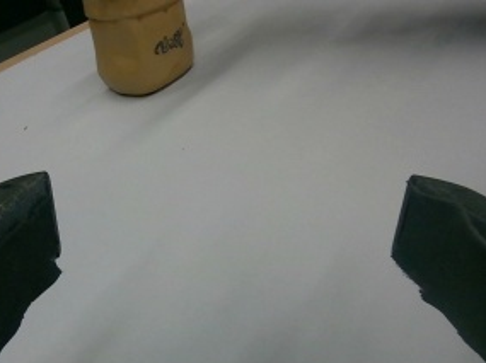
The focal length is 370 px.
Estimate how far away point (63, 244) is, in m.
0.197
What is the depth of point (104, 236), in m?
0.196
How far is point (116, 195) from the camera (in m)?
0.219
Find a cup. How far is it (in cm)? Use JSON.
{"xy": [142, 43], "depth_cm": 27.6}
